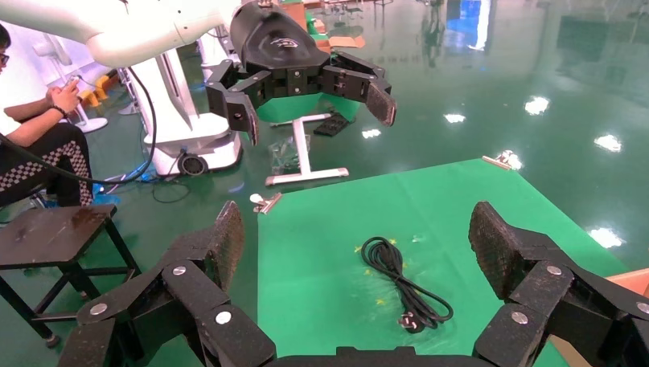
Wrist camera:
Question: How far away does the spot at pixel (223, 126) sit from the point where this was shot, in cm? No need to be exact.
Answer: 228 cm

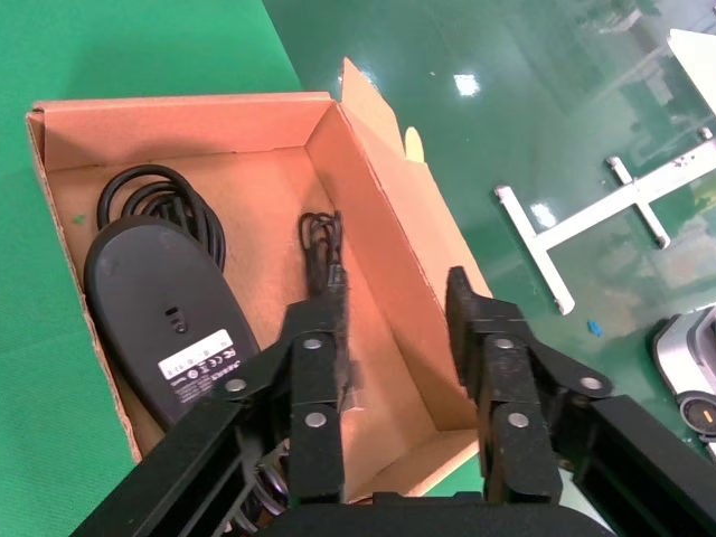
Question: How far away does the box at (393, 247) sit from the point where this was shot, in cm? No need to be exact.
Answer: 32 cm

